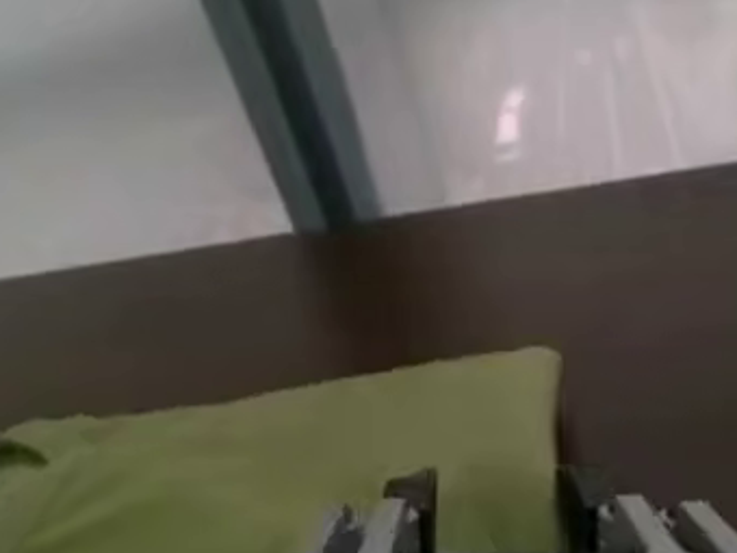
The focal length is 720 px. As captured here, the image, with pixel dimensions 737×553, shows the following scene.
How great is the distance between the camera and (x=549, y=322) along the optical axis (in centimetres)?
37.3

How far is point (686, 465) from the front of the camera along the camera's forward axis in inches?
10.37

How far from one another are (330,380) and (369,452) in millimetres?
89

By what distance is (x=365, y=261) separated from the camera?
1.634 feet

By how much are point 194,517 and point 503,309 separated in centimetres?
19.6

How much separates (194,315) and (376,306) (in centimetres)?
14.2

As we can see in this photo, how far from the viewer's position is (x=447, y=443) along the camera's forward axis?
0.294 metres

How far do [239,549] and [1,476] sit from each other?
0.169 metres

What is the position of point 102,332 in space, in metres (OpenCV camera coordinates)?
(-0.184, 0.041, 0.530)

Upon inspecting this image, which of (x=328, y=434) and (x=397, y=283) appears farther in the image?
(x=397, y=283)

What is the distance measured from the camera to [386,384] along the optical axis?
0.342 m

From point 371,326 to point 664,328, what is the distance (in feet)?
0.553

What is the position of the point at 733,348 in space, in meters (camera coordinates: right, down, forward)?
(0.169, 0.033, 0.310)

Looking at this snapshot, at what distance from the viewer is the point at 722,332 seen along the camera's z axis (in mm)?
321

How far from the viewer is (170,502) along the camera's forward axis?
11.91 inches

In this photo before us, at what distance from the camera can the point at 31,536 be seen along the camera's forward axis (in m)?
0.310

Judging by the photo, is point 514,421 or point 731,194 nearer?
point 514,421

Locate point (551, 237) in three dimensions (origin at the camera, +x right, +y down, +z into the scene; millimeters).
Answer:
(118, -25, 448)

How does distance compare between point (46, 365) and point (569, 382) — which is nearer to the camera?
point (569, 382)

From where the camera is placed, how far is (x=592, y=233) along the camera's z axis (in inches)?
17.14

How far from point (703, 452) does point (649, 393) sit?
42 mm
